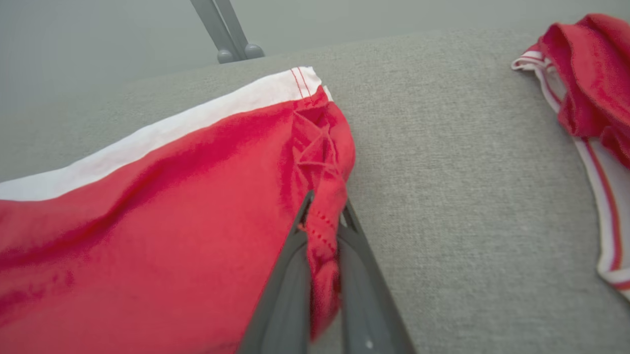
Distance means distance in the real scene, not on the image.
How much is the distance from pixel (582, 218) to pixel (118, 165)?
~256mm.
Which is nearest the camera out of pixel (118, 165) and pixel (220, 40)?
Pixel (118, 165).
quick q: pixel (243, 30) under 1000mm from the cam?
Yes.
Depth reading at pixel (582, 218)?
~111mm.
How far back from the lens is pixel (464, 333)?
~97mm.
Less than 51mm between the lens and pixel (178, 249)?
No.
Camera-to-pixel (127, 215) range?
~142mm.
